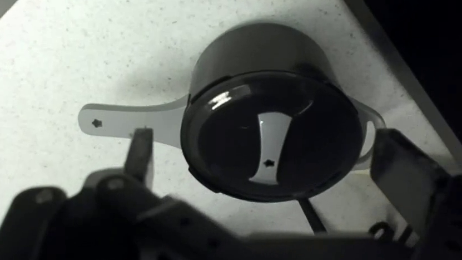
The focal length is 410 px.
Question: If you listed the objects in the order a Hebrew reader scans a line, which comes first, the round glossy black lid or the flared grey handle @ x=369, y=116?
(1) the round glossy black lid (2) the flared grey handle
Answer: (2)

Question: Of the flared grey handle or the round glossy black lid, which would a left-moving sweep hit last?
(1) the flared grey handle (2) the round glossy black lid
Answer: (2)

